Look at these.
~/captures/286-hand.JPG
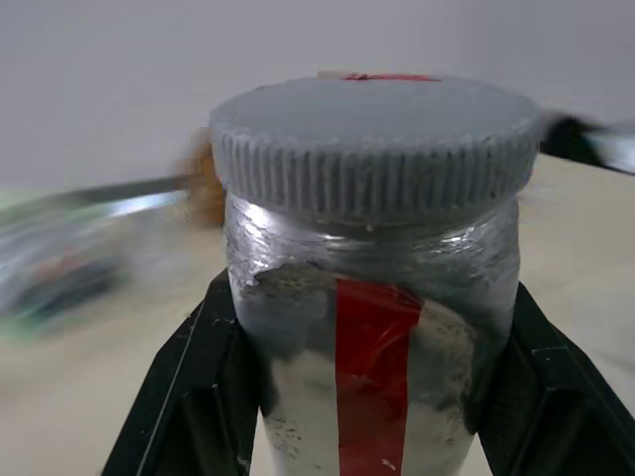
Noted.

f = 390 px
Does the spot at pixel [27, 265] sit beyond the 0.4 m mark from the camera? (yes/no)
no
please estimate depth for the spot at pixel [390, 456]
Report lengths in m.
about 0.070 m
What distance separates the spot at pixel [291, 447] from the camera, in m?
about 0.076 m
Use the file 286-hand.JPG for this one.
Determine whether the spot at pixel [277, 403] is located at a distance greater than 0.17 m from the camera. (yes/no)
no
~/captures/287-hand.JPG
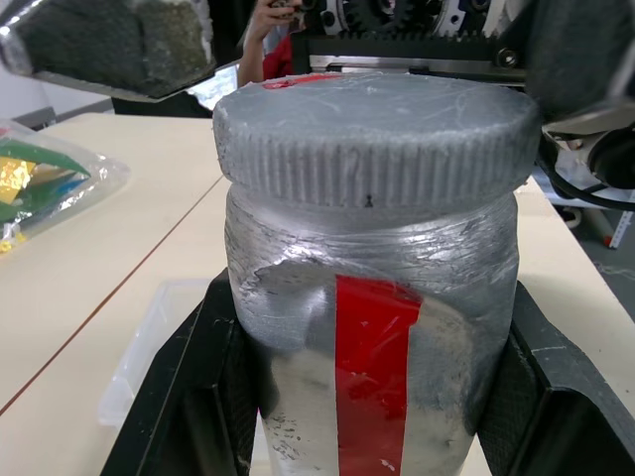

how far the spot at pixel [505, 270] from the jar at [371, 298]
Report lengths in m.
about 0.022 m
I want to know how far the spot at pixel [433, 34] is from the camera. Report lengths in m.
about 0.097 m
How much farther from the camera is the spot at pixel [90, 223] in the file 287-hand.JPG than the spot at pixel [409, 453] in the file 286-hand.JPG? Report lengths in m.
0.314 m
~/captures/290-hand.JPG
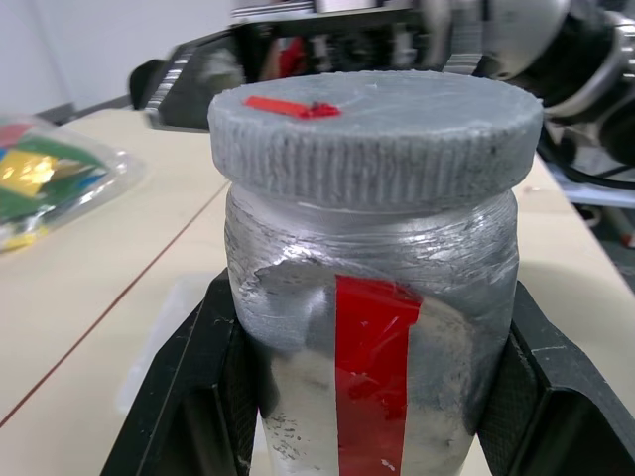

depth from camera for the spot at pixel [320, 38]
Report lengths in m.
about 0.129 m
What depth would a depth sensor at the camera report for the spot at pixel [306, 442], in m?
about 0.072 m
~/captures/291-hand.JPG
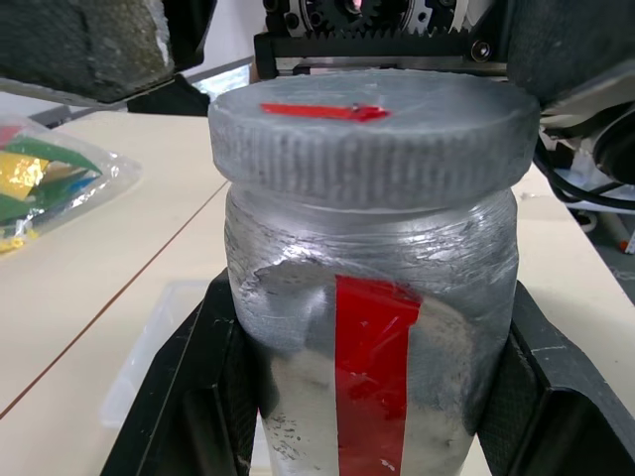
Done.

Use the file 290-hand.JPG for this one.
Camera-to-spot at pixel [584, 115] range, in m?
about 0.238 m
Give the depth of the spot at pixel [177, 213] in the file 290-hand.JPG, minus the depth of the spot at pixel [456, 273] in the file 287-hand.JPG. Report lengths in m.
0.335 m
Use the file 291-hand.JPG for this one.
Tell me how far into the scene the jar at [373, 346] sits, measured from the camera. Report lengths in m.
about 0.059 m
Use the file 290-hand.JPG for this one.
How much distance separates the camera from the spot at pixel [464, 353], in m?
about 0.061 m
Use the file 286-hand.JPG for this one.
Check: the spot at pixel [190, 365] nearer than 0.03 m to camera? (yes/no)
no
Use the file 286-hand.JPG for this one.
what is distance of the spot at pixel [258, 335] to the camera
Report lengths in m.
about 0.065 m
